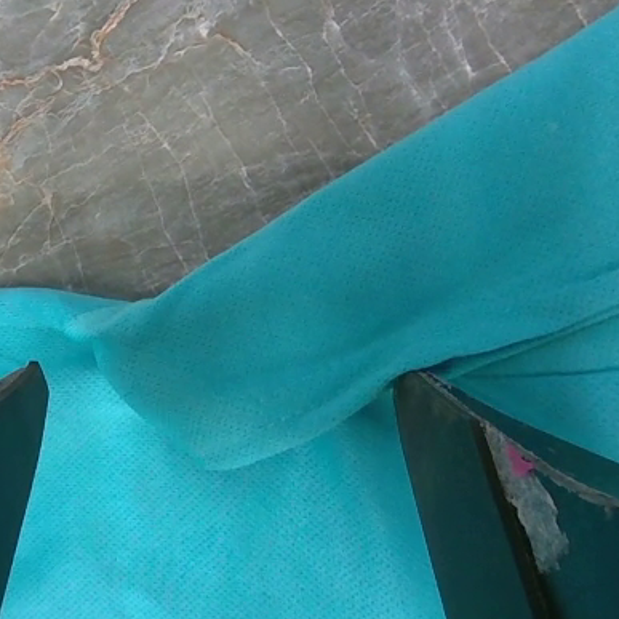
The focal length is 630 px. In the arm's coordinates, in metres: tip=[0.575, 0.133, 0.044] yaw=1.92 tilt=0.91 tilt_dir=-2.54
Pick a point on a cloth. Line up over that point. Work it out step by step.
Cloth: pixel (541, 250)
Where the gripper would land: (242, 373)
Offset right in the picture ≈ 0.073 m
Offset up in the picture ≈ 0.032 m
Picture right, in the arm's axes = (cos(yaw), sin(yaw)) = (cos(1.92), sin(1.92)) = (-0.342, 0.940)
Picture up, in the arm's axes = (-sin(yaw), cos(yaw)) = (-0.940, -0.342)
Move = offset right × picture right + offset up × picture up = 0.073 × (-0.342, 0.940) + 0.032 × (-0.940, -0.342) = (-0.055, 0.058) m
Goal = tip + move = (0.575, 0.133) + (-0.055, 0.058) = (0.520, 0.191) m
Distance to move = √((-0.055)² + 0.058²) = 0.080 m
Lined up to begin with (within 0.02 m)? 0.080 ≥ 0.02, so no
